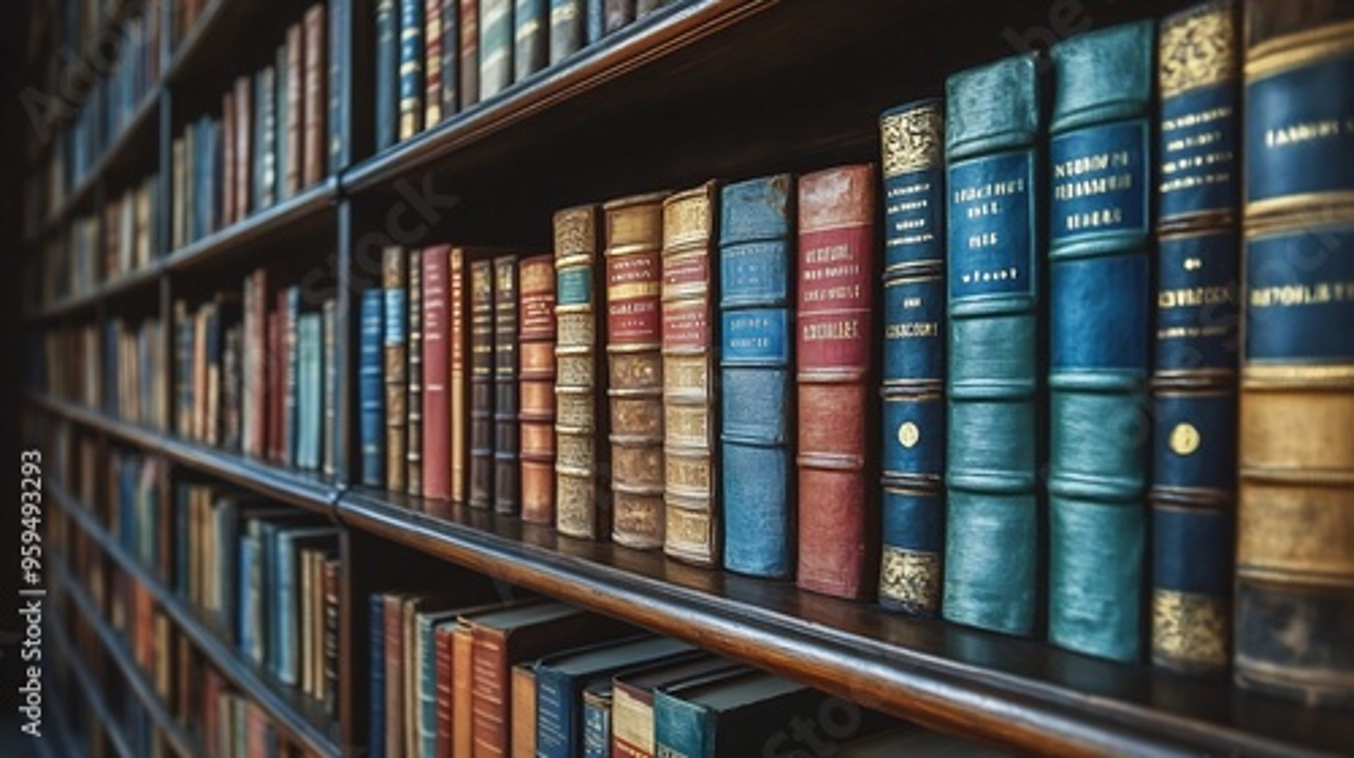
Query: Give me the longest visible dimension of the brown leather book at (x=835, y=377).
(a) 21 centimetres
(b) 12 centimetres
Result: (a)
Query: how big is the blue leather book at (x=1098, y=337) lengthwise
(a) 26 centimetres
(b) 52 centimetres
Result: (a)
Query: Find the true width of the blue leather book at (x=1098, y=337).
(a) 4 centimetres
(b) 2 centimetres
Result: (a)
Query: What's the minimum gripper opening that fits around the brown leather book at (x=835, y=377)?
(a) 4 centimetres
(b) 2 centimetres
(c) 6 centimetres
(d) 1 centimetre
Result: (a)
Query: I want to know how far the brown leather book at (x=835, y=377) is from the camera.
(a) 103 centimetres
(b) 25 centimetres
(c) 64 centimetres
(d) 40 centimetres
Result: (c)
